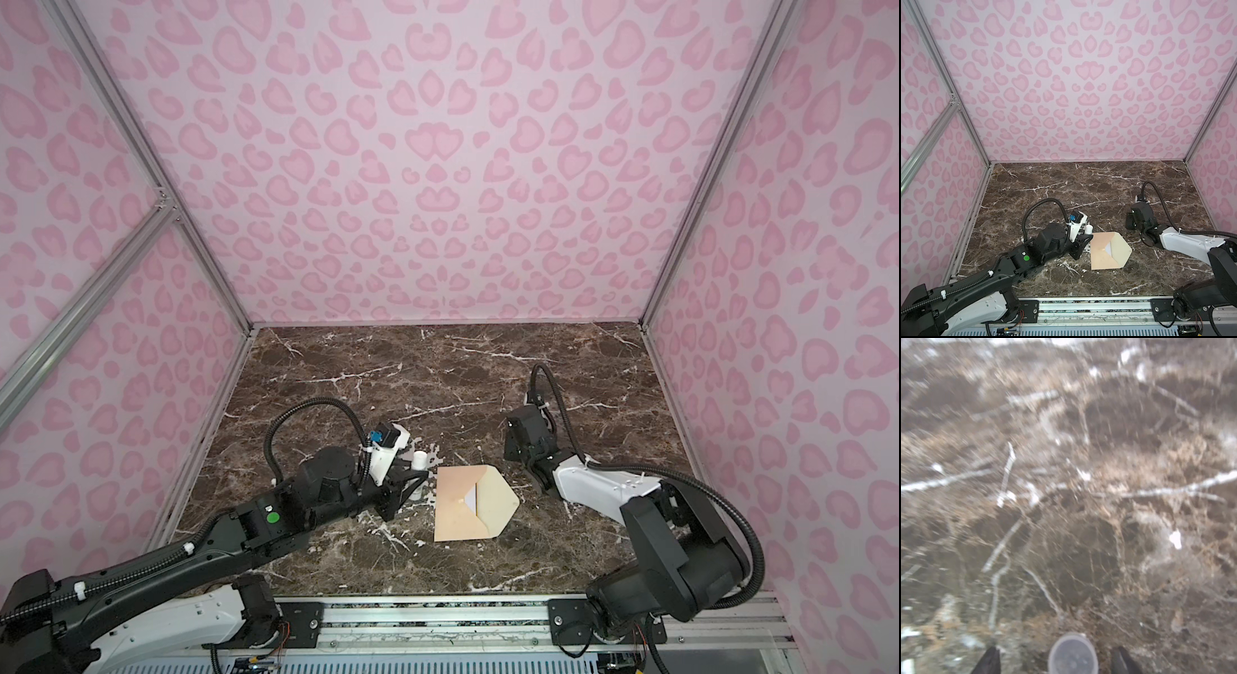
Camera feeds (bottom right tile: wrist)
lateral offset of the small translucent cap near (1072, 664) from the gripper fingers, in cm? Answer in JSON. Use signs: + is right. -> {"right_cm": 1.2}
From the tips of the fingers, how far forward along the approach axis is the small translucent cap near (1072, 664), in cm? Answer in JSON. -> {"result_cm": 2.3}
